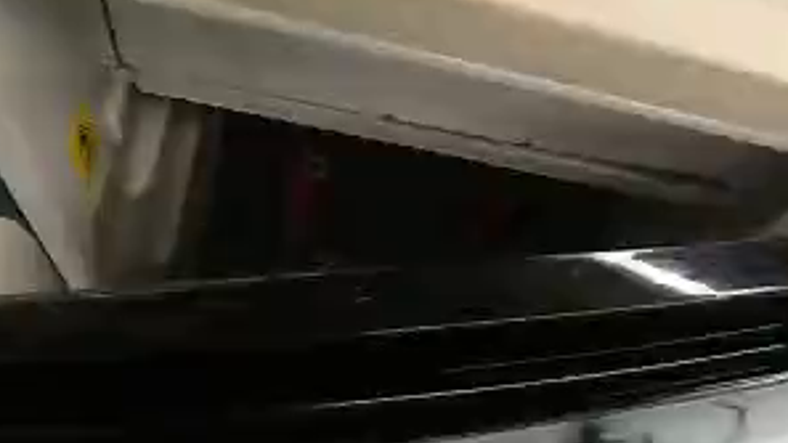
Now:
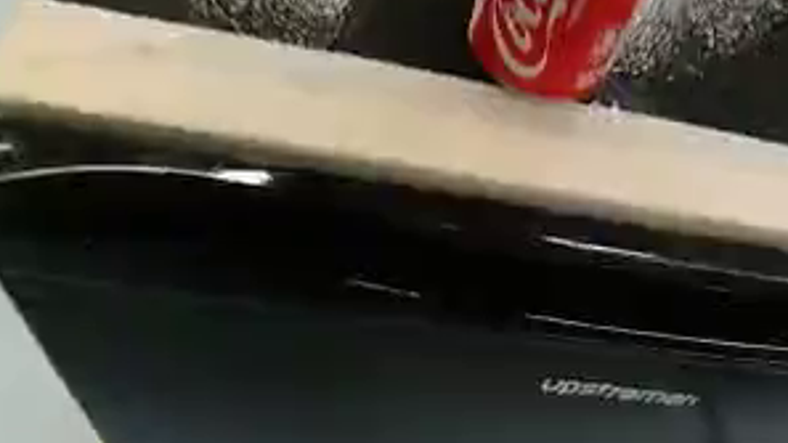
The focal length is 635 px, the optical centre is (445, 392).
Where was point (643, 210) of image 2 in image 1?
[608, 38]
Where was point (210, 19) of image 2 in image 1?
out of view
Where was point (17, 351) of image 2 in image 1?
out of view
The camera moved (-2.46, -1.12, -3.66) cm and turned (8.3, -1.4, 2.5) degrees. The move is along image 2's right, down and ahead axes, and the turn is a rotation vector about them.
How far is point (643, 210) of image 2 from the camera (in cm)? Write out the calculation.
Match in image 1: (608, 38)
Lens distortion: small
Without the rotation = (608, 38) rotated by (-8.3, 1.4, -2.5) degrees = (600, 142)
Parallax in y = 142 - 210 = -68 px
Pixels from centre = 142 - 392 = -250 px
Depth = (focal length · move down - pixels from centre · move ahead) / parallax = (635 · (-1.12) - (-250) · (-3.66)) / (-68) = (-711.2 - 915) / (-68) = -1626.2 / (-68) = 23.9 cm
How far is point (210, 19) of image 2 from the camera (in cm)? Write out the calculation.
Match in image 1: out of view, so can't triangulate
Depth by eye ≈ 23.6 cm
